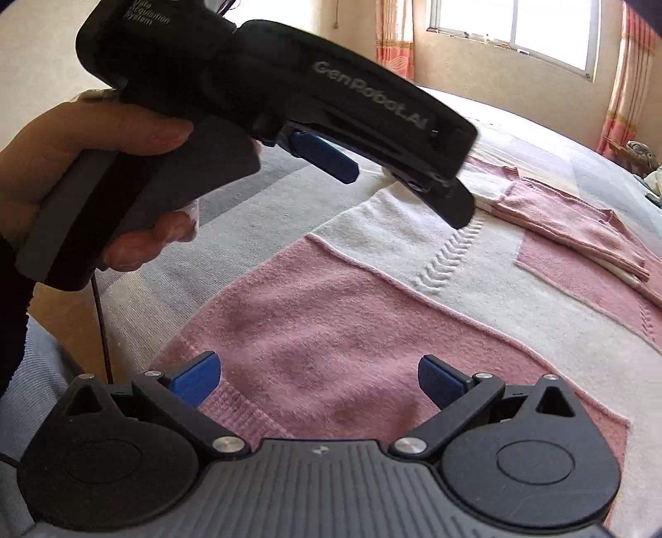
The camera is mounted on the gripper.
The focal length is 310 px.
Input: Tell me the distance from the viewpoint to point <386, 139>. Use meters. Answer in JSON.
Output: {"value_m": 0.078}
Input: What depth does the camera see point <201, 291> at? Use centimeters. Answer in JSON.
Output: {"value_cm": 21.0}
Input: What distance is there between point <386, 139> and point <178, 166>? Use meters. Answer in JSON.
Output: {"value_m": 0.089}
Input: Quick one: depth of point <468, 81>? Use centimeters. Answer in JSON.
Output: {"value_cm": 184.2}
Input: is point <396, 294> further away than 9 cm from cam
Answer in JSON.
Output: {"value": true}
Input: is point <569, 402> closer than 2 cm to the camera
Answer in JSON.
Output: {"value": false}
